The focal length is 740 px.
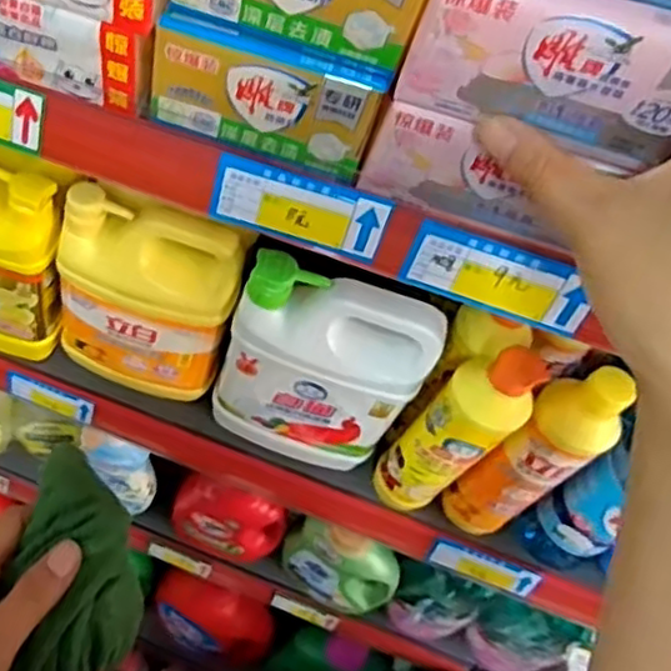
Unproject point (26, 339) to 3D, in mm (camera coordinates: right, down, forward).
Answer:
(-276, 4, 621)

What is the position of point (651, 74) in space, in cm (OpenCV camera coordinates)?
(11.0, -9.7, 29.7)

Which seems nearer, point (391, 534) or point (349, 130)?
point (349, 130)

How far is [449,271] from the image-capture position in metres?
0.392

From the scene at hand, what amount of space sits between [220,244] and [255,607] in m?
0.699

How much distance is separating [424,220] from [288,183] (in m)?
0.068

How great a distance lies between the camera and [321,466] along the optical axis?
0.695 m

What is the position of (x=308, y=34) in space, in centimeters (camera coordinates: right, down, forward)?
(-1.3, -12.9, 31.2)

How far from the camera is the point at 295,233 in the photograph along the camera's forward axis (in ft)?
1.269

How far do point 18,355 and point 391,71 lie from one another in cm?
47.2

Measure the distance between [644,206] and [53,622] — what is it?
1.055 feet

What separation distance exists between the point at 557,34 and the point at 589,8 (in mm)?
12

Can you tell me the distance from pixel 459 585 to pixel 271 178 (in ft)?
2.046

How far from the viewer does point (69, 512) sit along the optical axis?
389mm

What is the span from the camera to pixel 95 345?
2.002 ft

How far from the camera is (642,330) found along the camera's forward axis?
29.4 centimetres

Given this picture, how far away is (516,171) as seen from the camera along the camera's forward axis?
32.1 cm

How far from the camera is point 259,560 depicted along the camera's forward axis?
96.9cm

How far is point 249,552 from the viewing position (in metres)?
0.952
